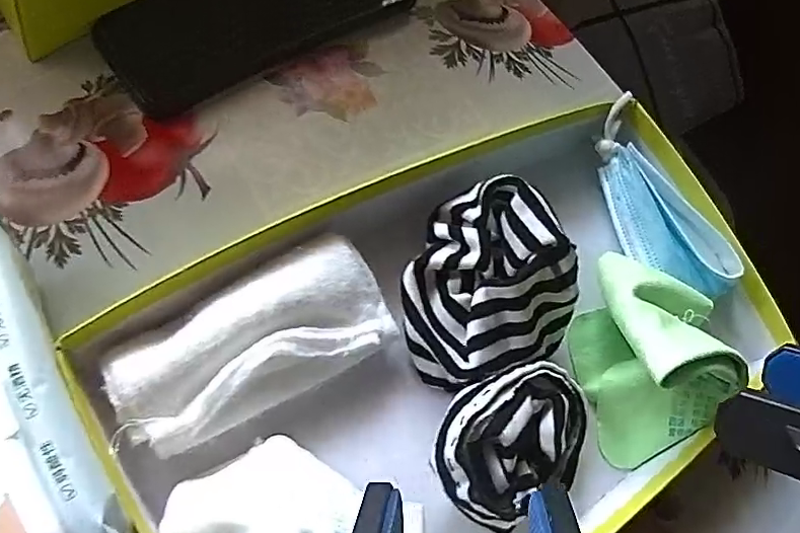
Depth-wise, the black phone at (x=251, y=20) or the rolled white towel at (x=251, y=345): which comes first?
the rolled white towel

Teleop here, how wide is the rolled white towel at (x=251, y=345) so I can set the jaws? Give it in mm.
43 millimetres

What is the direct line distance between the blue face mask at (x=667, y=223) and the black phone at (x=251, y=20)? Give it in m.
0.224 metres

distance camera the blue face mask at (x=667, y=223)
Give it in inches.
11.0 inches

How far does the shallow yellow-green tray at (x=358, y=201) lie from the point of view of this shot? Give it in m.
0.225 metres

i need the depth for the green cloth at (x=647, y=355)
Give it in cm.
22.4 centimetres

